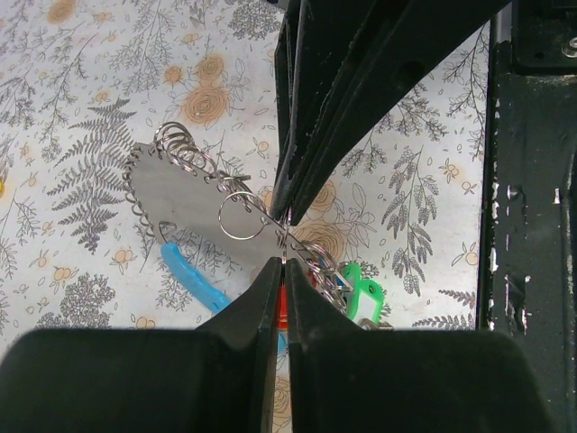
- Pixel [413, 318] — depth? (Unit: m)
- 0.22 m
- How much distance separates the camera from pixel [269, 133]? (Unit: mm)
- 294 mm
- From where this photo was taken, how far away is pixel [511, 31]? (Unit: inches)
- 11 in
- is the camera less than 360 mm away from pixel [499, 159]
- yes
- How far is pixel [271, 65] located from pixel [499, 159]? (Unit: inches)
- 8 in
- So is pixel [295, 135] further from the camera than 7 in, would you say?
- no
